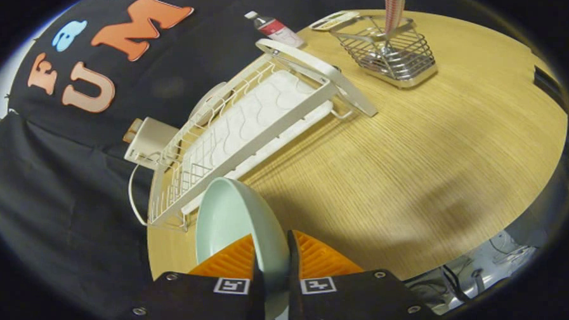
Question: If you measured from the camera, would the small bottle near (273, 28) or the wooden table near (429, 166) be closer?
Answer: the wooden table

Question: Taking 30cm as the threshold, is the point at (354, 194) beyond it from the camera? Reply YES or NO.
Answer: NO

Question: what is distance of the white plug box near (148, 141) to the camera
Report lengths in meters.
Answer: about 0.537m

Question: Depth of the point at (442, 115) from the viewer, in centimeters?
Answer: about 17.9cm

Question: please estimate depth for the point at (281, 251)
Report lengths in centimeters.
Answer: about 10.8cm

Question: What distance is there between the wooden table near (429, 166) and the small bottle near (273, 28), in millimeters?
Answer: about 490mm

